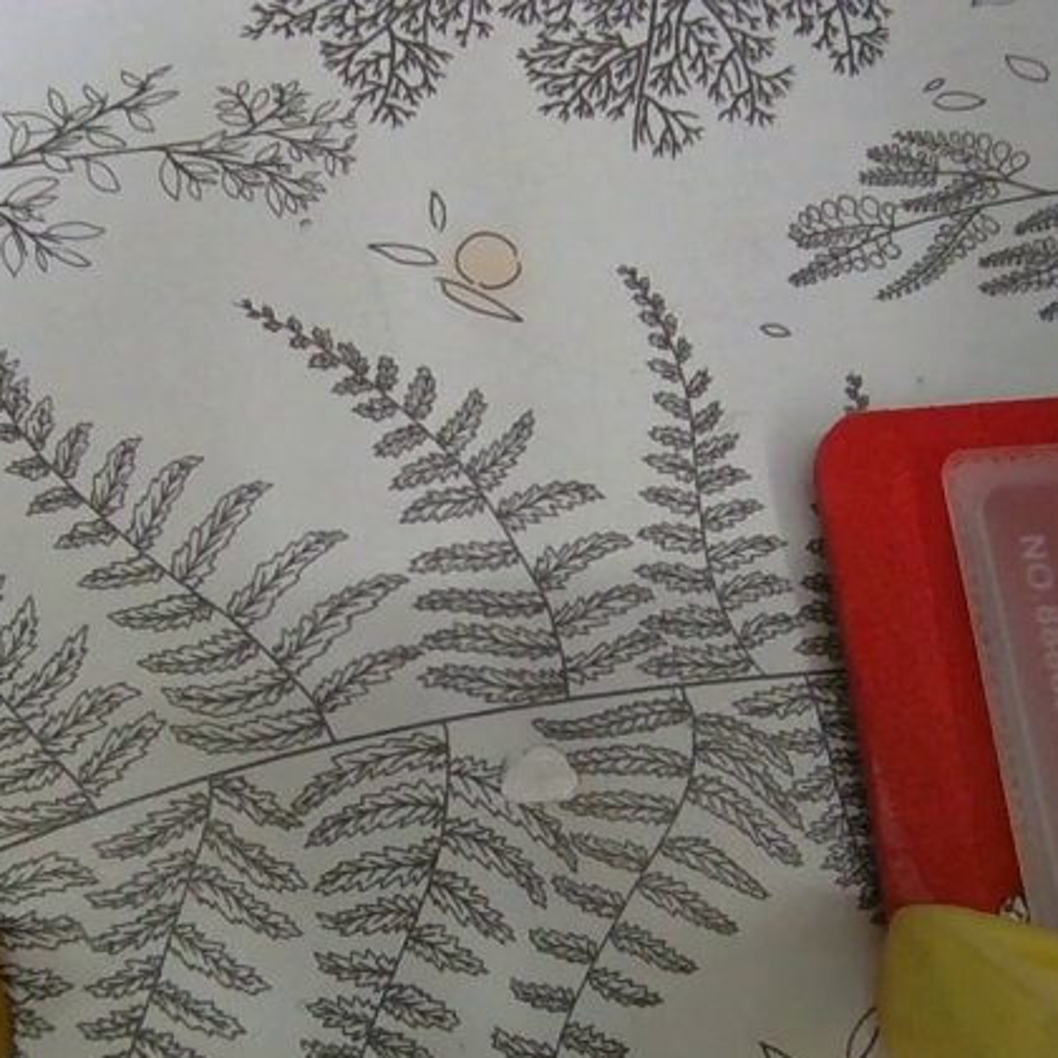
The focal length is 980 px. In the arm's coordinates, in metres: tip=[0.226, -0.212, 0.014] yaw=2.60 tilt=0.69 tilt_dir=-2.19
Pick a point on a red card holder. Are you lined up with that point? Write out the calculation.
Red card holder: pixel (945, 850)
Where the gripper would land if it went straight down: (431, 961)
Gap right in the image ≈ 0.050 m
Gap up in the image ≈ 0.009 m
Image right, in the arm's axes = (cos(yaw), sin(yaw)) = (cos(2.60), sin(2.60)) = (-0.857, 0.516)
Image up, in the arm's axes = (-sin(yaw), cos(yaw)) = (-0.516, -0.857)
Move = gap right × image right + gap up × image up = 0.050 × (-0.857, 0.516) + 0.009 × (-0.516, -0.857) = (-0.047, 0.018) m
Target = tip + move = (0.226, -0.212) + (-0.047, 0.018) = (0.179, -0.194) m
Distance to move = √((-0.047)² + 0.018²) = 0.050 m
Lined up (within 0.02 m)? 0.050 ≥ 0.02, so no
